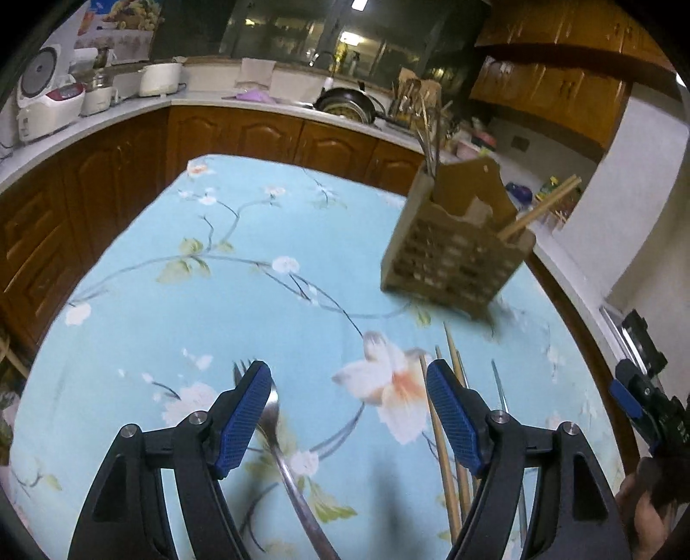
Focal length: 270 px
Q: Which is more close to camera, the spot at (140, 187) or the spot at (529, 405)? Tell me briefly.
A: Going with the spot at (529, 405).
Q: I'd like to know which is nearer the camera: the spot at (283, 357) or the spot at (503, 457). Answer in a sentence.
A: The spot at (503, 457) sits closer.
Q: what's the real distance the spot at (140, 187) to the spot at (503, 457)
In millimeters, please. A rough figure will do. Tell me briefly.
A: Straight line: 1571 mm.
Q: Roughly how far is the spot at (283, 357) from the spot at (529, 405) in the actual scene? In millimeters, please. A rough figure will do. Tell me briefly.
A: Looks like 294 mm.
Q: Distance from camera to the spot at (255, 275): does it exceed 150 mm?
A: Yes
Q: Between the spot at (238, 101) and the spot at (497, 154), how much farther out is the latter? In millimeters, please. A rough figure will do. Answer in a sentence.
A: The spot at (497, 154) is 586 mm farther back.
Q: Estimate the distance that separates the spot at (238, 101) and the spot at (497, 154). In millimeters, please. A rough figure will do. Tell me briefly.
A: 1738 mm
